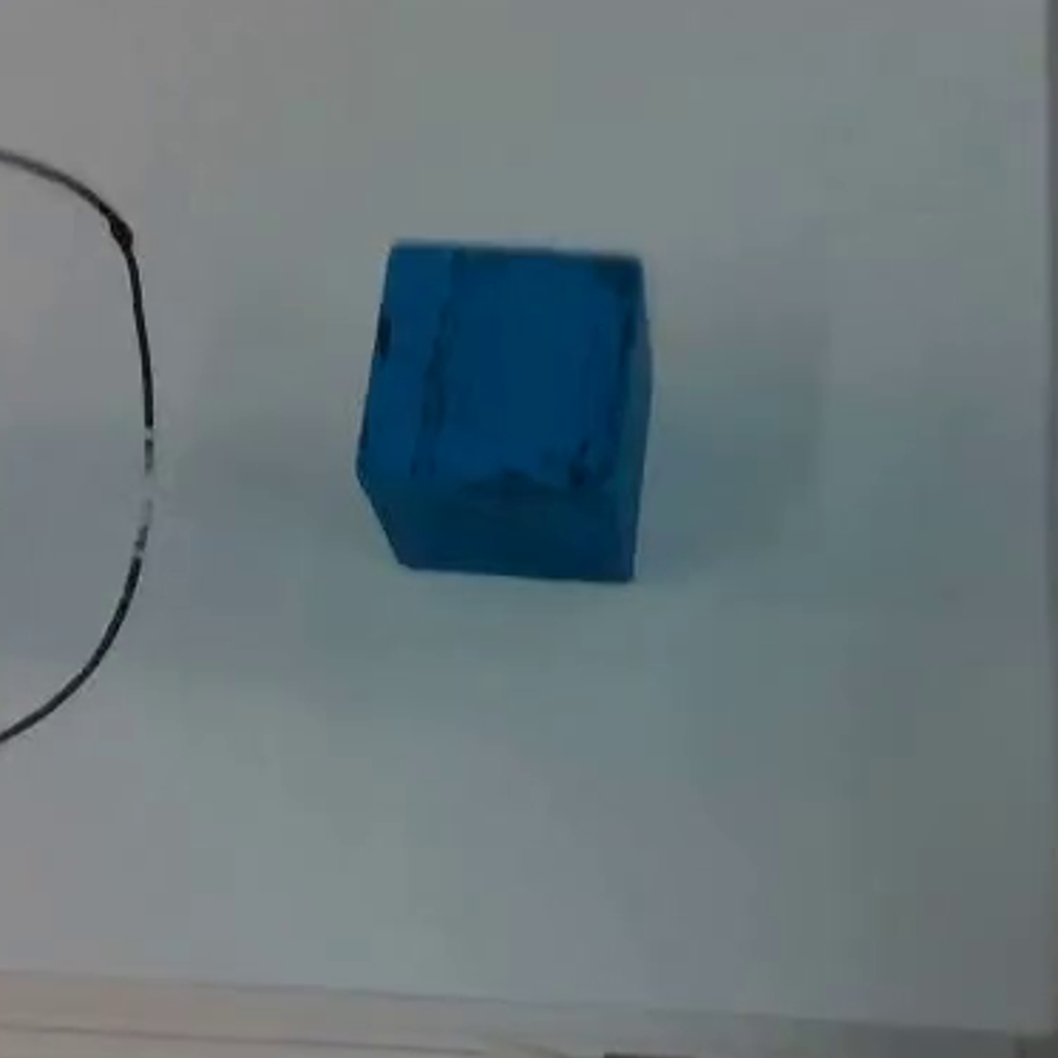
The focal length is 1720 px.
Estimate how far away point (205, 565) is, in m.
0.368
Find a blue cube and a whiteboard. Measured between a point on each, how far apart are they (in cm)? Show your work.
Blue cube: at (509, 395), depth ≈ 32.1 cm
Whiteboard: at (753, 778), depth ≈ 34.3 cm
Offset across the image ≈ 8.6 cm
Depth offset = 34.3 - 32.1 = 2.2 cm
Total distance = √(offset across the image² + depth offset²) = √(8.6² + 2.2²) = 8.9 cm
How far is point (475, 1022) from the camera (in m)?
0.330
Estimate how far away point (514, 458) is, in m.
0.317
